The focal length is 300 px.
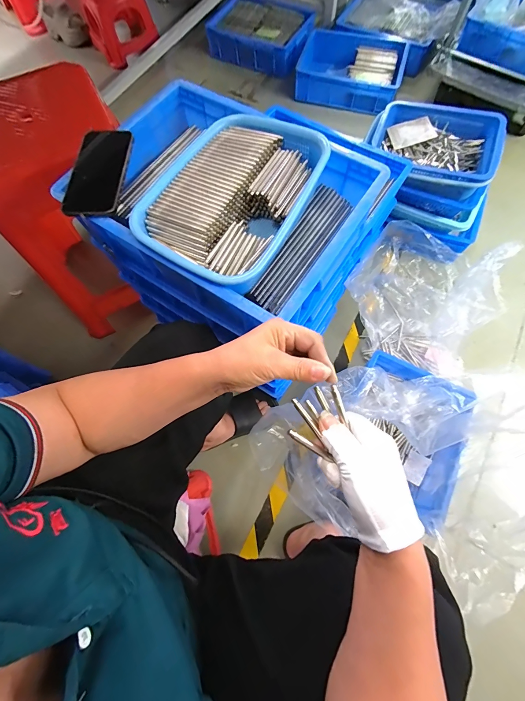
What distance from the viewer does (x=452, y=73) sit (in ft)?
3.555

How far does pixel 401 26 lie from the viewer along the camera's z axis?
1233mm

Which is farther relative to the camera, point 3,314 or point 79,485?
point 3,314

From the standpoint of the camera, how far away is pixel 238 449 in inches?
30.92

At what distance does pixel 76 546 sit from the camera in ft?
0.739

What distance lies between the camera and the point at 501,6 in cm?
96.5

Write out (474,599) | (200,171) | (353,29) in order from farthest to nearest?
(353,29)
(474,599)
(200,171)

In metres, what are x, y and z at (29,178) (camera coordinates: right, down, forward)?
(-0.377, -0.278, 0.484)

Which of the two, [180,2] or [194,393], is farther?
[180,2]

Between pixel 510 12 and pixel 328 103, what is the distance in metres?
0.596

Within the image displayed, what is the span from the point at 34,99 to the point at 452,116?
100.2 cm

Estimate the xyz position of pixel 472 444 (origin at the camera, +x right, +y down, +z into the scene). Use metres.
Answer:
(0.453, 0.203, 0.644)

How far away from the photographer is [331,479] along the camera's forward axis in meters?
0.286

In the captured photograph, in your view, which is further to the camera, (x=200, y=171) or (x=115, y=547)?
(x=200, y=171)

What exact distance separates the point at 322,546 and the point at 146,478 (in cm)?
26.6

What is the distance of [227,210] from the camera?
433 millimetres

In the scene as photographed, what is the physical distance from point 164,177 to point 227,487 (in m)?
0.682

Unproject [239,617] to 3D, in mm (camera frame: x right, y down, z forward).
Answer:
(-30, 353, 395)

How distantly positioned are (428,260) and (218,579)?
97.6cm

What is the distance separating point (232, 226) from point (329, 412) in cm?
30.8

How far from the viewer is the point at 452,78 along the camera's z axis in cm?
108.4

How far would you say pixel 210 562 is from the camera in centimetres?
44.2

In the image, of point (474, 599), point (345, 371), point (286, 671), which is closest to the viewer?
point (286, 671)
